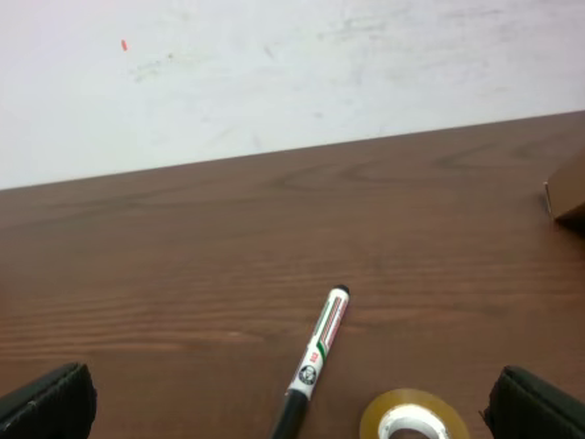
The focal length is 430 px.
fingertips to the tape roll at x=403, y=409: 163 millimeters
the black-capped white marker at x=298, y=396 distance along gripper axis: 118 millimeters
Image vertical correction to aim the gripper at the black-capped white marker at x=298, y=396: down
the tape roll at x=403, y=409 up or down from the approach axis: down
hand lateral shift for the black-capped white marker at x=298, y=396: right 7 millimeters
